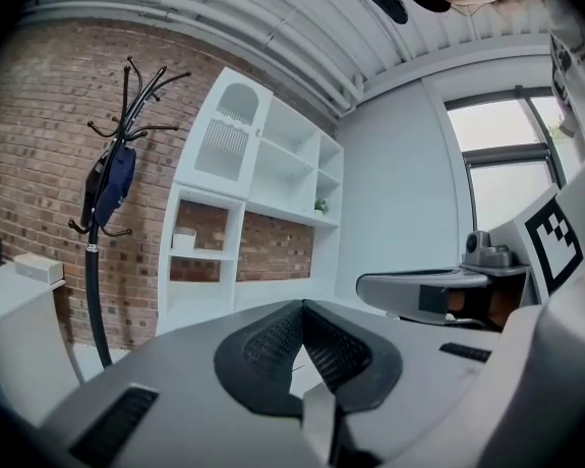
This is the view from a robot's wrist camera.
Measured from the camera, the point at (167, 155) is 0.68 m away.
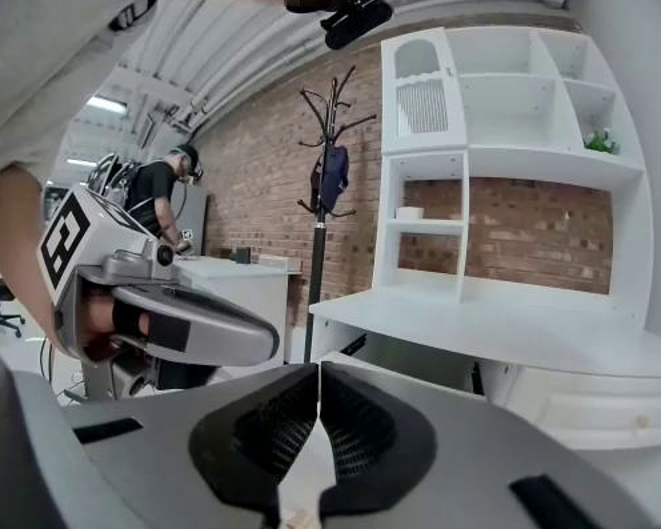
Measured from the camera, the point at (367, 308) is 0.51 m away.
